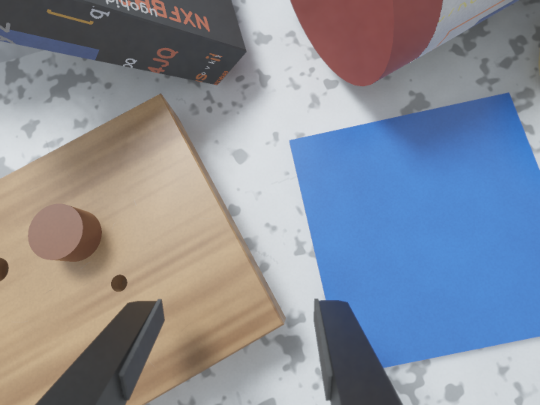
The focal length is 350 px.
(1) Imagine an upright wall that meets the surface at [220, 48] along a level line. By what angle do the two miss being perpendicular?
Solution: 90 deg
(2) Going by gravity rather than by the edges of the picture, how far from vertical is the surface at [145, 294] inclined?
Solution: 90 deg
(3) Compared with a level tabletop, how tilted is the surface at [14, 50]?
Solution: 90 deg
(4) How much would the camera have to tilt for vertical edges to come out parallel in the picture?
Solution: 77 deg
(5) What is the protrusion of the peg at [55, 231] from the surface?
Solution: 1 cm
